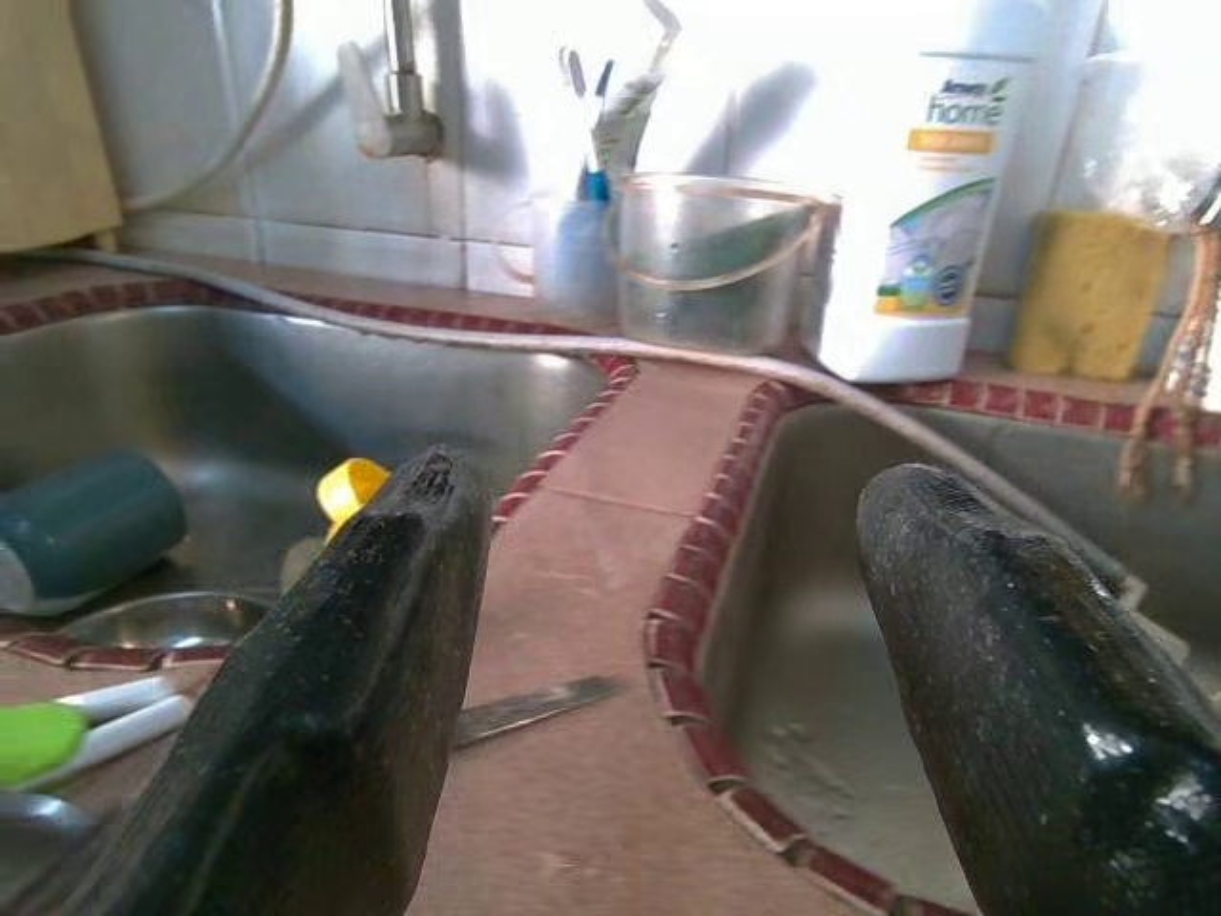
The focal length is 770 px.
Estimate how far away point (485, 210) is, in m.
0.560
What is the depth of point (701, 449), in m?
0.340
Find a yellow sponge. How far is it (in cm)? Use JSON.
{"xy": [1096, 271], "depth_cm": 41.9}
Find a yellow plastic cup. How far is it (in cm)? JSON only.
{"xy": [350, 485], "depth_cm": 37.0}
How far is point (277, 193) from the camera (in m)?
0.607
